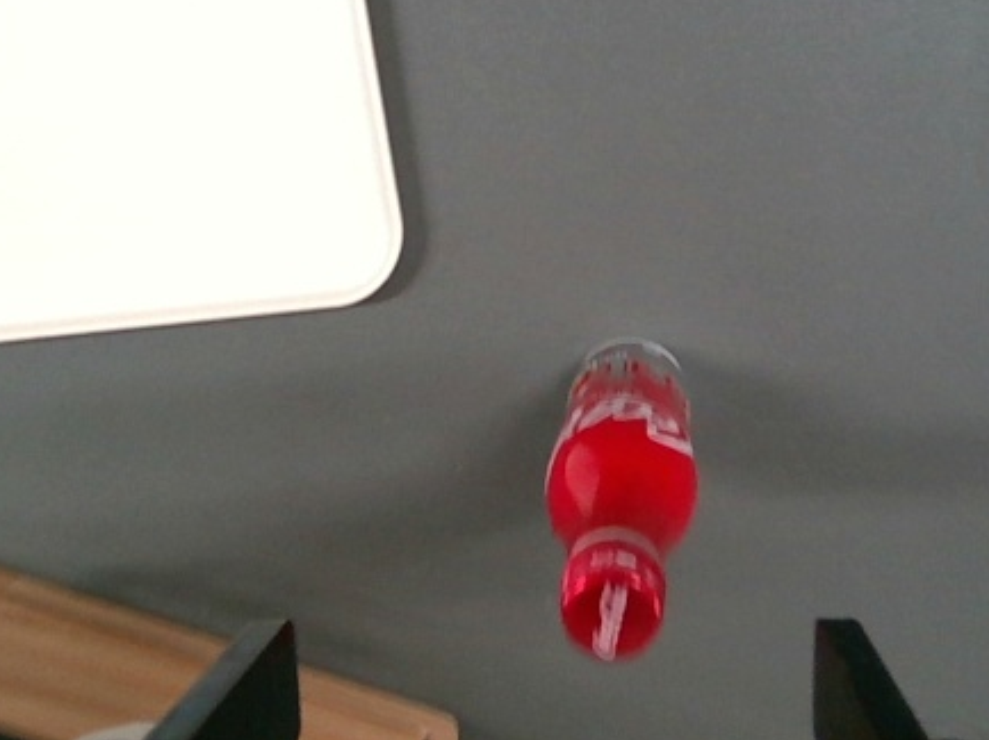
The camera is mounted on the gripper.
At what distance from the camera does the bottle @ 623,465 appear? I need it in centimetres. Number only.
27.8
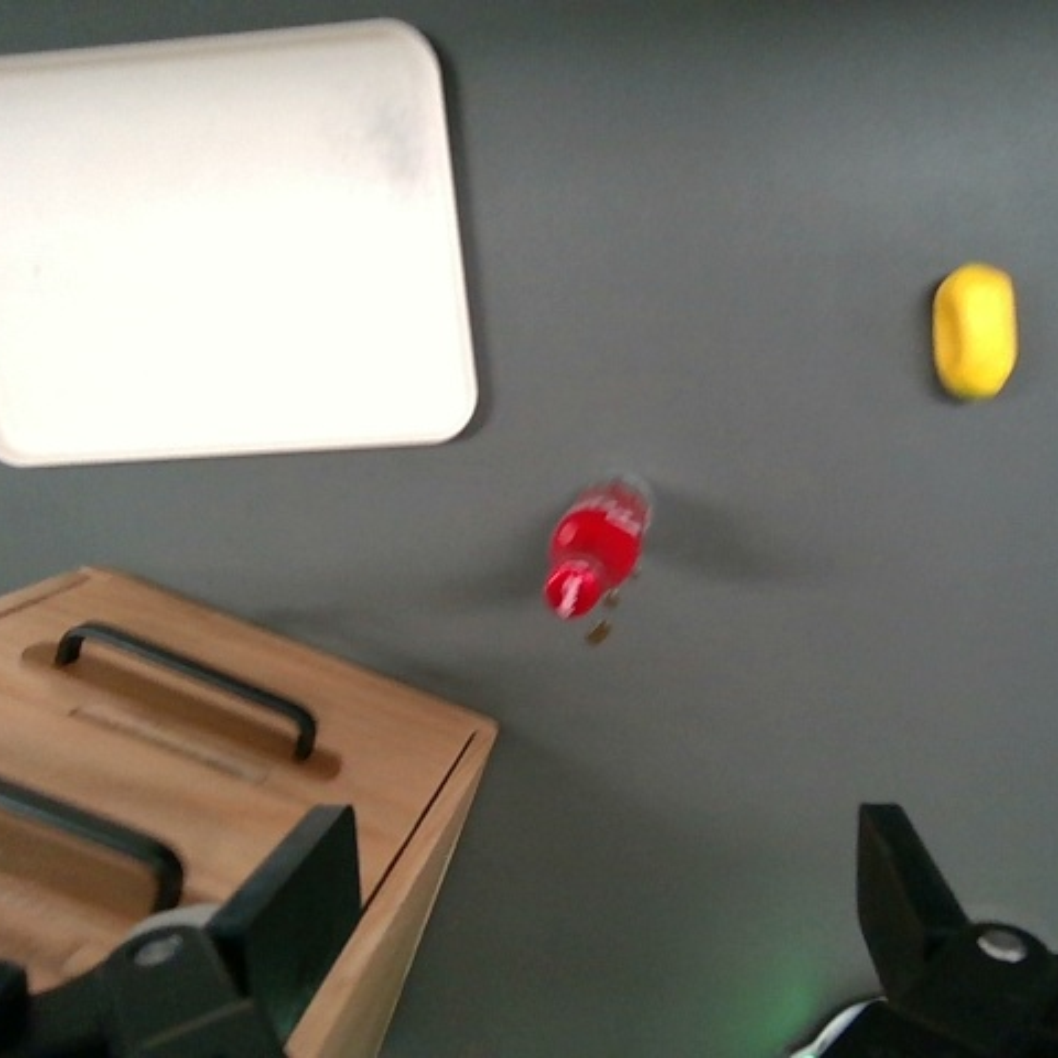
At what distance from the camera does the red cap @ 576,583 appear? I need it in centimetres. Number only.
43.2
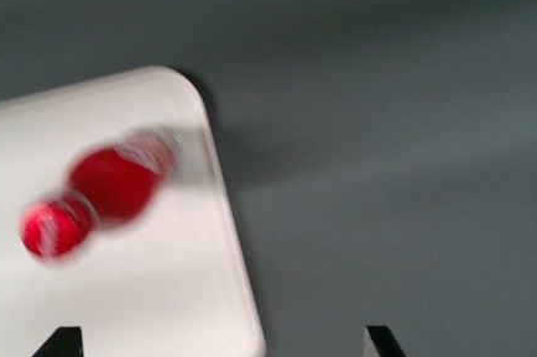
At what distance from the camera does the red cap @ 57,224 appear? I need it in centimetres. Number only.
20.6
